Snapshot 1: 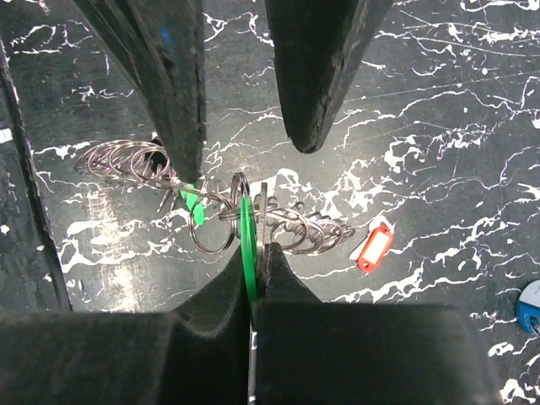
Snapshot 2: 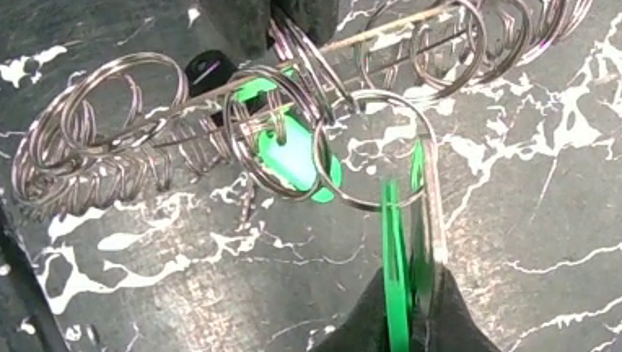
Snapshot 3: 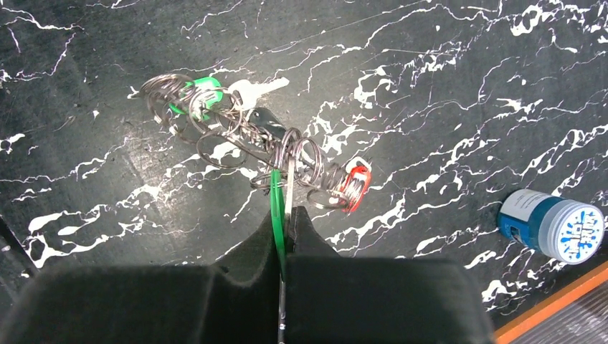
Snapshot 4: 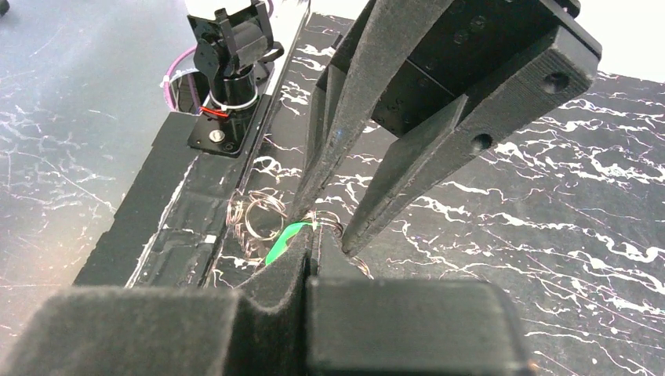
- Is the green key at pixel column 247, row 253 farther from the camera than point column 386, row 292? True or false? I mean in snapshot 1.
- False
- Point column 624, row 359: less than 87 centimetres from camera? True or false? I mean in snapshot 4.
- True
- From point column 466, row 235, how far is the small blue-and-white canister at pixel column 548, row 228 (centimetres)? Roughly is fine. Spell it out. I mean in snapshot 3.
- Eight centimetres
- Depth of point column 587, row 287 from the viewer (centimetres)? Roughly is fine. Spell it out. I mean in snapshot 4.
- Forty centimetres
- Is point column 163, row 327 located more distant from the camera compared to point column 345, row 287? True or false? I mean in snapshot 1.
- False
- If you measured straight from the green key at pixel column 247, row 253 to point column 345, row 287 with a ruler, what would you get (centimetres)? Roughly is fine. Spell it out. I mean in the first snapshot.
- Twenty-eight centimetres
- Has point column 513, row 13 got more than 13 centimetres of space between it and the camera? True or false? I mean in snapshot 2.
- True
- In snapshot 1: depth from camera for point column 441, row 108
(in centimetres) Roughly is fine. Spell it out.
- Thirty-seven centimetres
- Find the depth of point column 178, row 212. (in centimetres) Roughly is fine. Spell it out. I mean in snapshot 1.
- Thirty-two centimetres
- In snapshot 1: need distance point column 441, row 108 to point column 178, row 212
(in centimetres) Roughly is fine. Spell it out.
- Twenty-eight centimetres
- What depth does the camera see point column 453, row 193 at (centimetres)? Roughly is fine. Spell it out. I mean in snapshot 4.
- Forty-five centimetres
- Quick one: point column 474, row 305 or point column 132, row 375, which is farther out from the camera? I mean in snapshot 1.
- Point column 474, row 305
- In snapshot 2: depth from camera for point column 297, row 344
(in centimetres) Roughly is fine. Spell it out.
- Thirty-two centimetres
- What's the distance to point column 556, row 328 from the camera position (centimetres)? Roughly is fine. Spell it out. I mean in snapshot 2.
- Thirty-two centimetres
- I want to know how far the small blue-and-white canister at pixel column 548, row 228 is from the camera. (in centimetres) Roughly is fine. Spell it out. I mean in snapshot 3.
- Thirty-one centimetres
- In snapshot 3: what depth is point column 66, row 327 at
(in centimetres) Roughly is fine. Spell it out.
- Three centimetres
